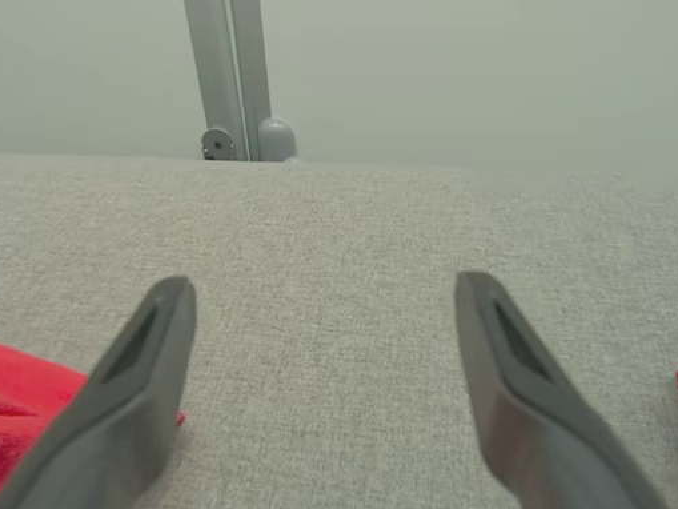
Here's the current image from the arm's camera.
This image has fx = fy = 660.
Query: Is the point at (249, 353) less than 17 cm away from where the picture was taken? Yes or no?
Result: no
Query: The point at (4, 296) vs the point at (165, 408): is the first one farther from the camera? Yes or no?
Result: yes
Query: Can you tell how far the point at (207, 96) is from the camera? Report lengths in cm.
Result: 68.4 cm
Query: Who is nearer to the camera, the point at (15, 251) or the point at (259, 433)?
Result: the point at (259, 433)
